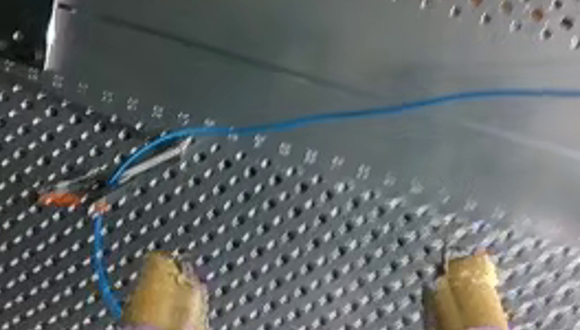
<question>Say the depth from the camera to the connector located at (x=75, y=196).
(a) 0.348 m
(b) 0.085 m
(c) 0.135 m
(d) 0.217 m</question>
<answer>(a) 0.348 m</answer>
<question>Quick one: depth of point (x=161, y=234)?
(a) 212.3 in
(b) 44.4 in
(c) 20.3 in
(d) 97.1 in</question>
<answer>(c) 20.3 in</answer>
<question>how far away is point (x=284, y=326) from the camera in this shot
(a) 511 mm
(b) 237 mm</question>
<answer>(a) 511 mm</answer>
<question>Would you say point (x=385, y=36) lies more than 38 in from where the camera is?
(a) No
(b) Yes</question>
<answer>(a) No</answer>
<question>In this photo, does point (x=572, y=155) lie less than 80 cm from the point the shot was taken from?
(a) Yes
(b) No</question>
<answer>(a) Yes</answer>
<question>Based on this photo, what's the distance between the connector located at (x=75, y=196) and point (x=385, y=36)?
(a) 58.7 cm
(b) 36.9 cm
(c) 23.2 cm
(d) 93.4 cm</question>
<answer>(c) 23.2 cm</answer>
